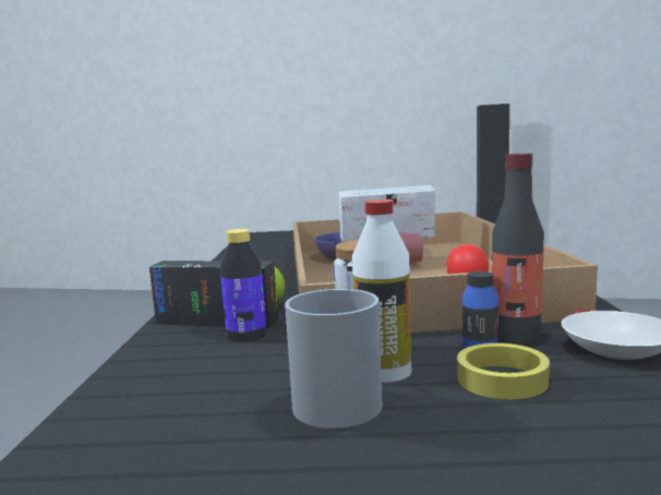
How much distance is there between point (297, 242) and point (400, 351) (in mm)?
485

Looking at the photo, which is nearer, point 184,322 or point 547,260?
point 184,322

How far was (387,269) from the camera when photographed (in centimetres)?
60.0

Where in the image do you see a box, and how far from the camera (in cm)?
[200, 292], 83.9 cm

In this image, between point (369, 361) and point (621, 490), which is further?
point (369, 361)

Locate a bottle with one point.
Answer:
[388,284]

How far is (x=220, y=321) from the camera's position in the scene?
0.839m

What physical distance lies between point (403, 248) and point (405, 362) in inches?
4.94

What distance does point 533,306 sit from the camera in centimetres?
69.1

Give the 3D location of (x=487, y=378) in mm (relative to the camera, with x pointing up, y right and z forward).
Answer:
(-131, 155, 572)

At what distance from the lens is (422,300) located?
2.523ft

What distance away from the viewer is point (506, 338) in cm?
70.2

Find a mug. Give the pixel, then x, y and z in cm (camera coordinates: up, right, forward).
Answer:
[334,357], at (-9.8, 0.3, 51.5)

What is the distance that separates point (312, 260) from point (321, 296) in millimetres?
669

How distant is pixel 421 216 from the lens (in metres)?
1.158

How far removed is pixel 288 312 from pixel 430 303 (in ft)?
0.960

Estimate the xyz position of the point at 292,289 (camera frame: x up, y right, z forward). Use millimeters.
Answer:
(-76, -67, 1032)

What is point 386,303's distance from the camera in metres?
0.606

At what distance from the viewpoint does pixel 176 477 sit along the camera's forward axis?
462 mm

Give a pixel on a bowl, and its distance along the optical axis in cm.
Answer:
[621, 334], 71.0 cm

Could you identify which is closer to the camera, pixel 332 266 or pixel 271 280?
pixel 271 280
